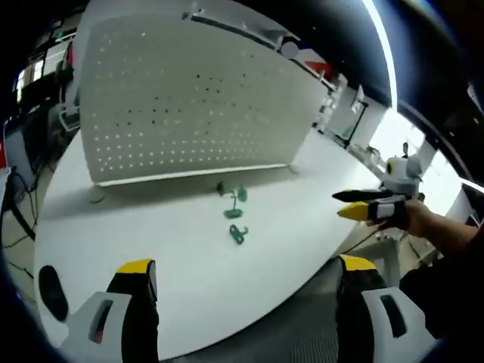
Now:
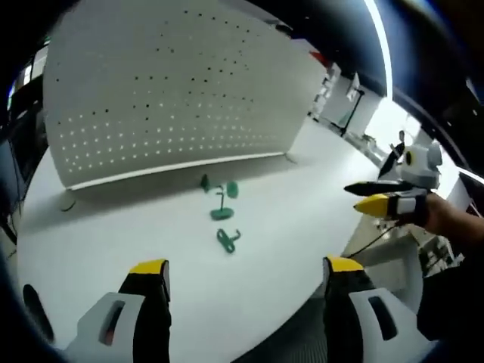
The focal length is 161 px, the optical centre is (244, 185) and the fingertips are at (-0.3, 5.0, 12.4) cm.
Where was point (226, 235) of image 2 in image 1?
[237, 229]
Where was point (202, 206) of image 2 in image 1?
[217, 207]
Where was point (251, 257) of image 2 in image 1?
[257, 249]
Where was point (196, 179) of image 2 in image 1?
[213, 185]
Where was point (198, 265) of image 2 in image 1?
[213, 253]
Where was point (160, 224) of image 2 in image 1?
[183, 219]
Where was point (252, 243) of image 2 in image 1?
[259, 240]
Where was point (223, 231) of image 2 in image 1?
[235, 226]
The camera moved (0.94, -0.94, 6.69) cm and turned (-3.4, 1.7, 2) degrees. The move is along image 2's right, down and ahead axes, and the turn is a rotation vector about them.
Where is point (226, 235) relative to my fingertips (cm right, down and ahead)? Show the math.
Same point in image 1: (237, 229)
Lens distortion: small
Without the rotation = (237, 229) rotated by (3.4, -1.7, -2) degrees = (234, 219)
Parallax in y = 219 - 235 = -16 px
Pixels from centre = 219 - 185 = 34 px
Depth = (focal length * move down - pixels from centre * move ahead) / parallax = (161 * (-0.94) - 34 * 6.69) / (-16) = (-151.34 - 227.46) / (-16) = -378.8 / (-16) = 23.7 cm
Right of the camera ~ -2.8 cm
Down from the camera ~ 7.6 cm
From the fingertips = (right, down, depth) - fingertips = (-2.8, 7.6, 23.7) - (-0.3, 5.0, 12.4) = (-2.5, 2.6, 11.3) cm
Between the fingers? no
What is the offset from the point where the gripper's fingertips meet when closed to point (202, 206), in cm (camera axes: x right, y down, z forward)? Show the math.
Same point in image 1: (217, 207)
Lens distortion: too large to triangulate
Depth by eye ~ 29.8 cm
Right of the camera ~ -8.1 cm
Down from the camera ~ 4.1 cm
From the fingertips = (right, down, depth) - fingertips = (-8.1, 4.1, 29.8) - (-0.3, 5.0, 12.4) = (-7.8, -0.9, 17.4) cm
Between the fingers? no
